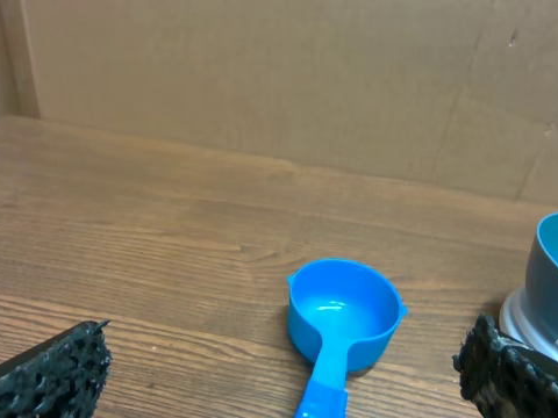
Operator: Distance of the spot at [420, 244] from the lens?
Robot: 44.7 centimeters
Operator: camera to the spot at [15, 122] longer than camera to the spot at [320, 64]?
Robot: yes
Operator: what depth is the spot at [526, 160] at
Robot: 56.9 centimeters
